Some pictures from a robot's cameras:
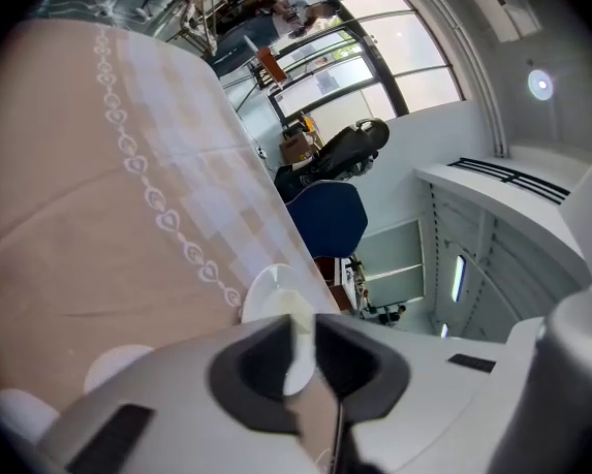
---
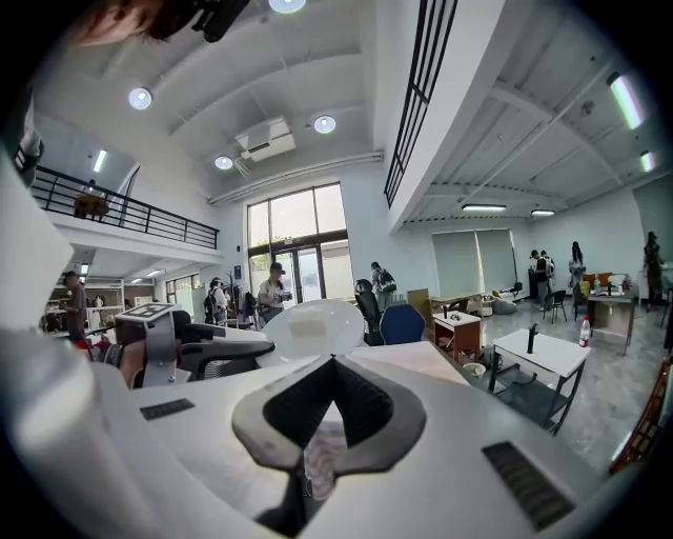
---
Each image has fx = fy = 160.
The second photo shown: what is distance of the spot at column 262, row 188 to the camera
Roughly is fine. roughly 4.6 metres
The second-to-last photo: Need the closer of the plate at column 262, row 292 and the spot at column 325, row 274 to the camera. the plate at column 262, row 292
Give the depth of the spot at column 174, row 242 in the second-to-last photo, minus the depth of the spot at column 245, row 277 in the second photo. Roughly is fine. -4.5 metres
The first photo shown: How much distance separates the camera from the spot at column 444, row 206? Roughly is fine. roughly 2.4 metres
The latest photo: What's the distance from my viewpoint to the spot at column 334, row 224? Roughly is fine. roughly 4.7 metres
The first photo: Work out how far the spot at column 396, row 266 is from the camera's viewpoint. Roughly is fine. roughly 4.0 metres
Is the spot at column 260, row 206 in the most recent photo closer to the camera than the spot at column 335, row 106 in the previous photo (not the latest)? no
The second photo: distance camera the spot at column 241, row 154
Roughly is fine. roughly 3.4 metres
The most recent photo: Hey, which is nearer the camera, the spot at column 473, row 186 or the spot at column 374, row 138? the spot at column 473, row 186
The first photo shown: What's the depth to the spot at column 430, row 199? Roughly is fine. roughly 2.8 metres
